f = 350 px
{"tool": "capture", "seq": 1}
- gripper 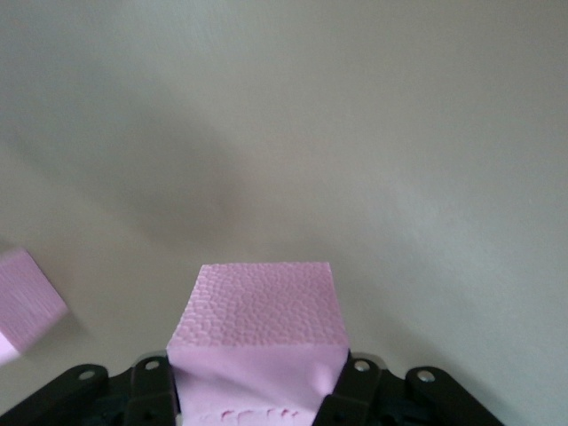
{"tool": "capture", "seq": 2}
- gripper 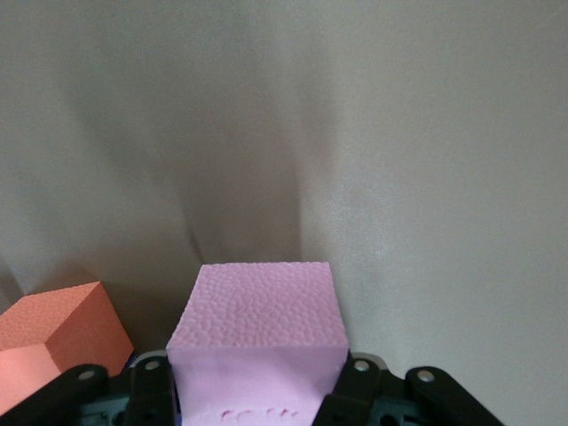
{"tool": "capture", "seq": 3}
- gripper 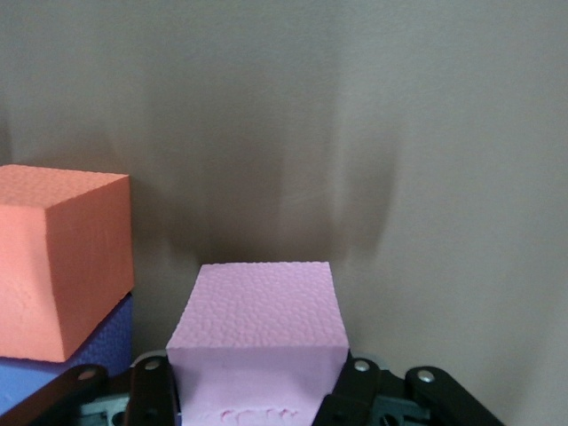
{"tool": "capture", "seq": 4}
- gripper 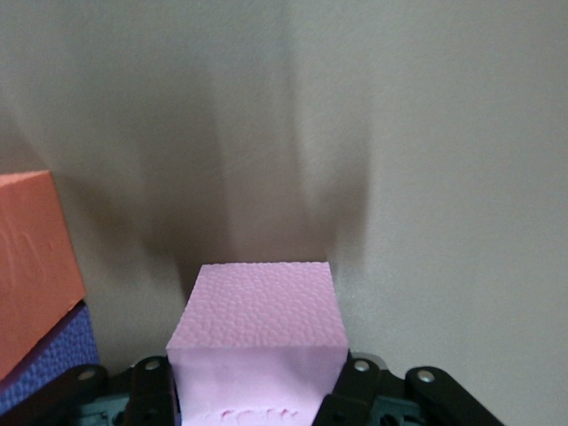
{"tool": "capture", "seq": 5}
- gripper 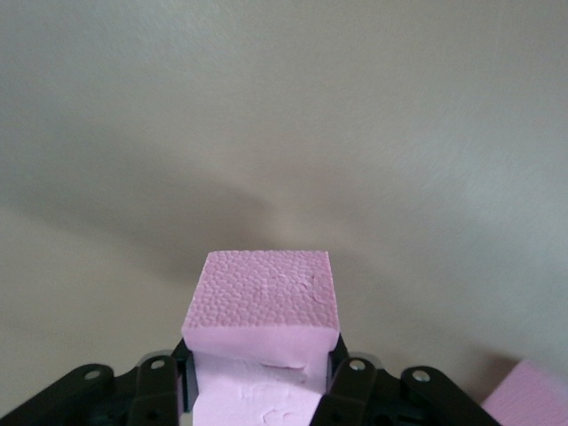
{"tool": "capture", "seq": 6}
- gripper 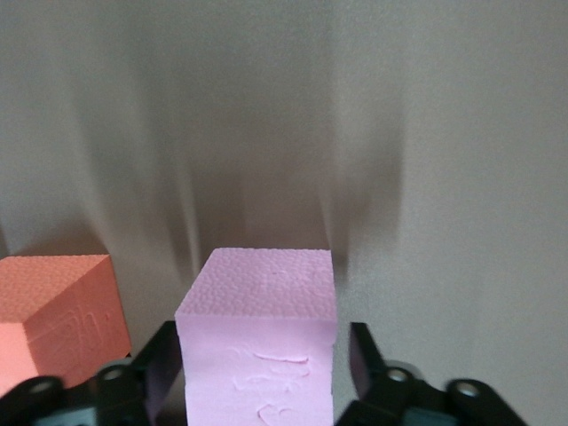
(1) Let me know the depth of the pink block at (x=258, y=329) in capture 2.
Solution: 11.6 cm
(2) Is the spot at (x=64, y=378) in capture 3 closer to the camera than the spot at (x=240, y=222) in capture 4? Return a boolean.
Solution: true
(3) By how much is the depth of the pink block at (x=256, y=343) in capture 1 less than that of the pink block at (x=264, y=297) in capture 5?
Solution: 3.0 cm
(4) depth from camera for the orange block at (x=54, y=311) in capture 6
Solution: 14.6 cm
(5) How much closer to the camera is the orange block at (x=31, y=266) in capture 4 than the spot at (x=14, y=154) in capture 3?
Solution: 3.3 cm
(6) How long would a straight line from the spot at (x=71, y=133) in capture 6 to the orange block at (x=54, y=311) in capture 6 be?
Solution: 8.3 cm
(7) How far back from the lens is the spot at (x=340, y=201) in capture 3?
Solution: 16.9 cm
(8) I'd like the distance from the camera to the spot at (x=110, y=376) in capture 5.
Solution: 11.4 cm
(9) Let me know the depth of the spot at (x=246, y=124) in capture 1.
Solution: 25.5 cm
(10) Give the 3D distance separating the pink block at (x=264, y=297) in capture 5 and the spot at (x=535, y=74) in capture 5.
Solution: 20.9 cm
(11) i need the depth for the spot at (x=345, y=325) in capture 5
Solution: 25.7 cm
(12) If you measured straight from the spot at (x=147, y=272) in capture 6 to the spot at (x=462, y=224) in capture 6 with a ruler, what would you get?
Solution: 16.4 cm
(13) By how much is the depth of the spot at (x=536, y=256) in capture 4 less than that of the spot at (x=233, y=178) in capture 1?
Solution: 9.7 cm
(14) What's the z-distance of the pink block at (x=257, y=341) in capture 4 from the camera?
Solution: 11.1 cm
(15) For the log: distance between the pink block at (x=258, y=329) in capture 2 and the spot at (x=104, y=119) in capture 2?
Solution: 15.5 cm
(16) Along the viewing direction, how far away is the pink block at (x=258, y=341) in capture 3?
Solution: 11.1 cm
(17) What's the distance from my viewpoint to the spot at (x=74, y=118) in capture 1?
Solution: 24.9 cm
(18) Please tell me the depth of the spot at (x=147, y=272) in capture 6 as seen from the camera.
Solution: 18.6 cm
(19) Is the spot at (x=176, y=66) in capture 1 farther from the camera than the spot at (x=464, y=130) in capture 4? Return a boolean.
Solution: true
